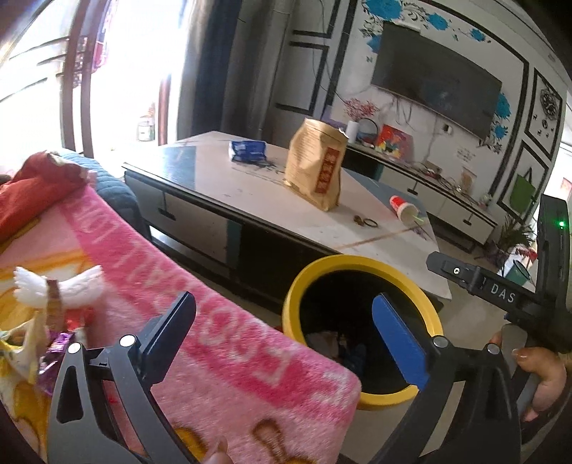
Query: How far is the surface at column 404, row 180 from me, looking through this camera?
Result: about 1.566 m
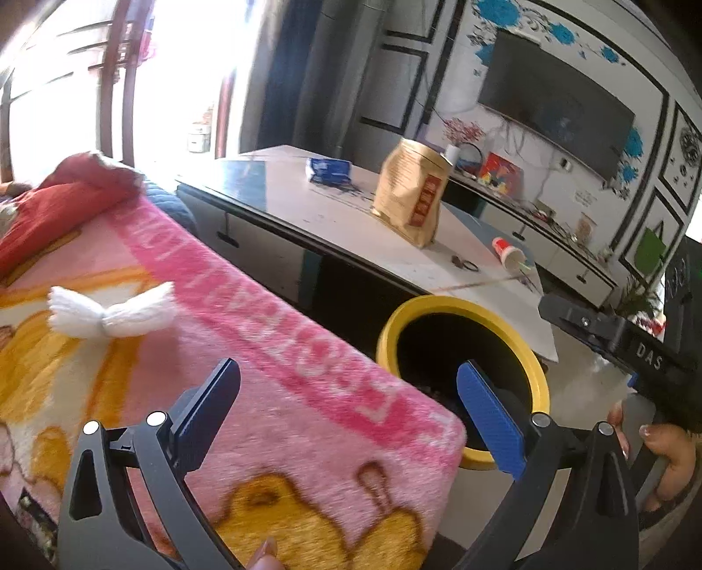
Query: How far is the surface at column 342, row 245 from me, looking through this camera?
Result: about 0.611 m
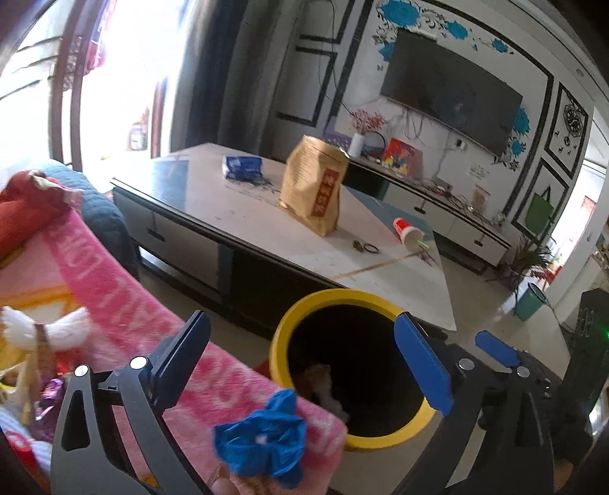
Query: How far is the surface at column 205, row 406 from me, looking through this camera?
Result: about 0.155 m
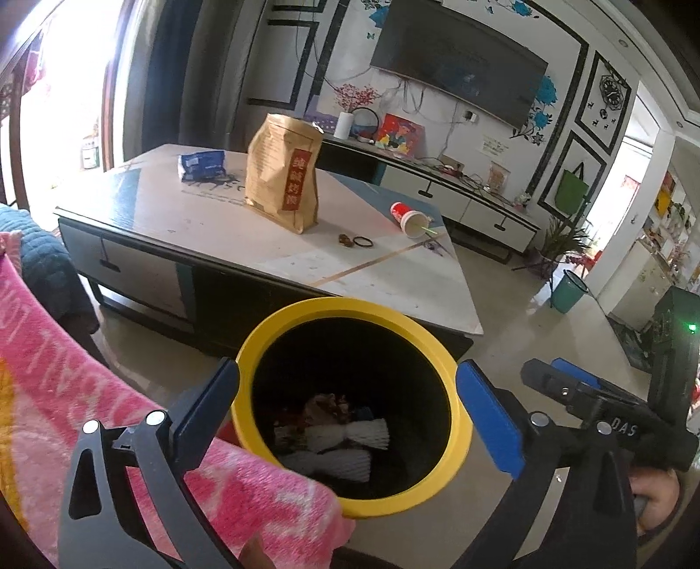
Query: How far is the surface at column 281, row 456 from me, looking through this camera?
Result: about 0.343 m
